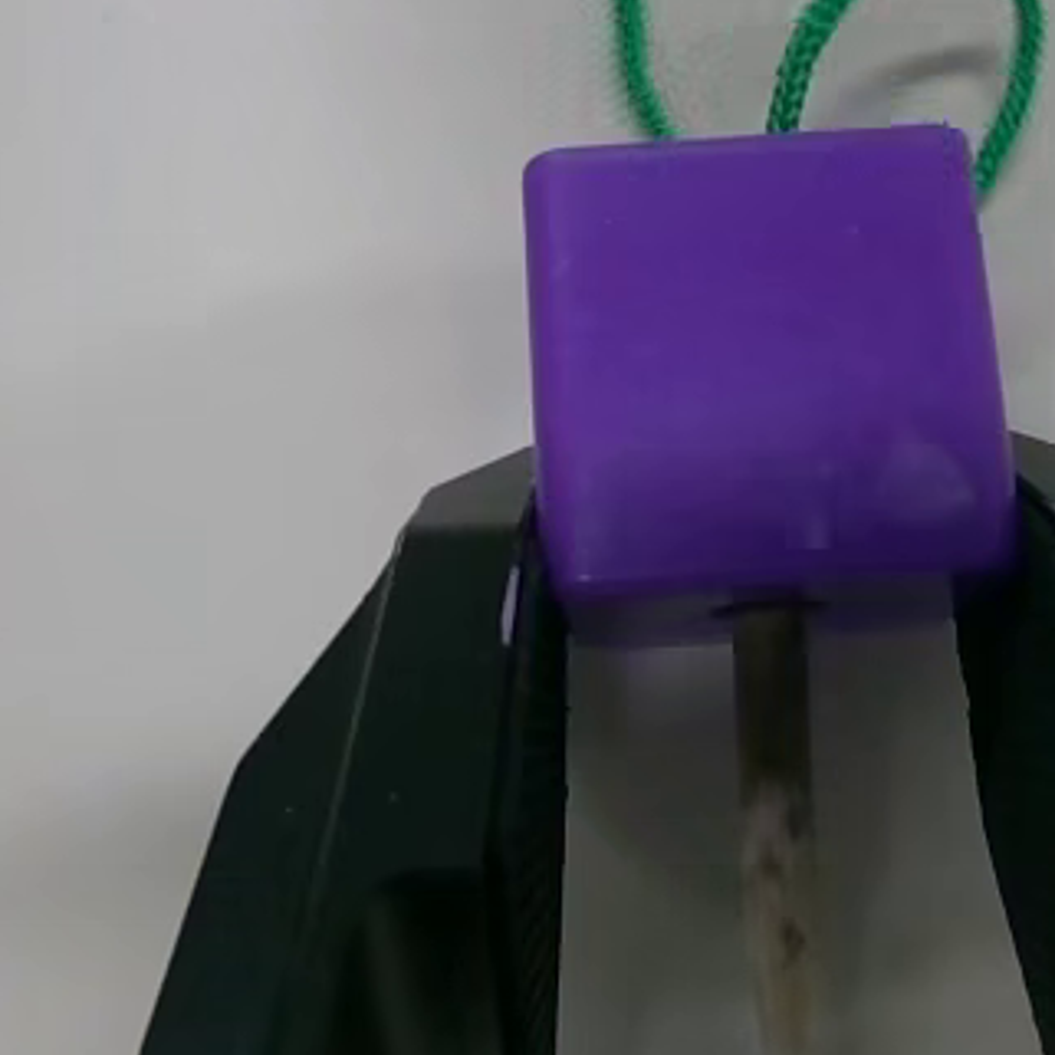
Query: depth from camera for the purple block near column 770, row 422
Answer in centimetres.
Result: approximately 7.7 centimetres
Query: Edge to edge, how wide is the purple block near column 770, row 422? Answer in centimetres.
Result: approximately 2.8 centimetres
